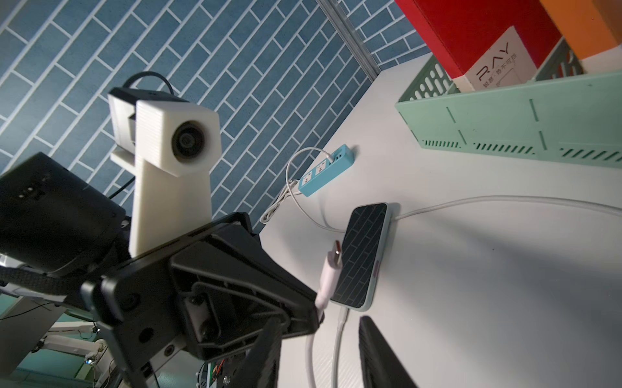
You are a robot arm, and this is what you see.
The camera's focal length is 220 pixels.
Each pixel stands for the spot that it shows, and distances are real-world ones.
Determine the distance from point column 368, row 361 to point column 324, row 181.

47.3cm.

Determine the distance from point column 408, row 289 to point column 309, row 94.

61.0cm.

Determine the distance from point column 416, row 122 to point column 315, row 139.

44.4cm.

